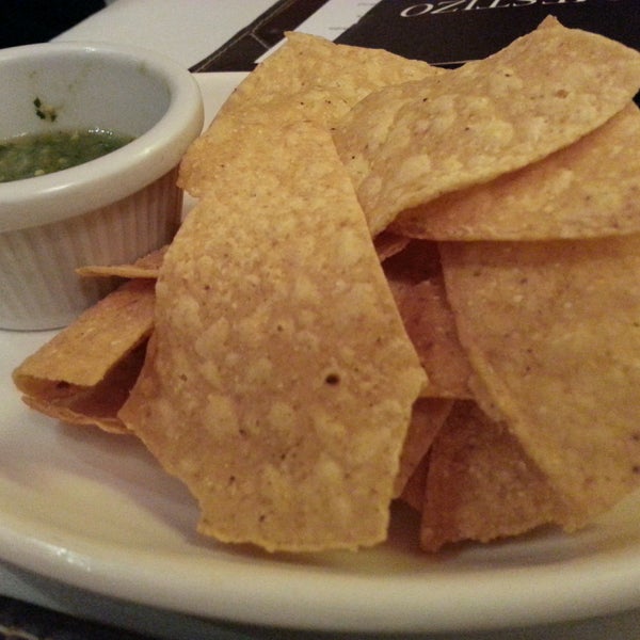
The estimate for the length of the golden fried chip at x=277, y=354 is 9.5 centimetres.
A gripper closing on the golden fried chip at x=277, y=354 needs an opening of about 6.0 centimetres.
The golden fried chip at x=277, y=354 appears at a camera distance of 27.4 centimetres.
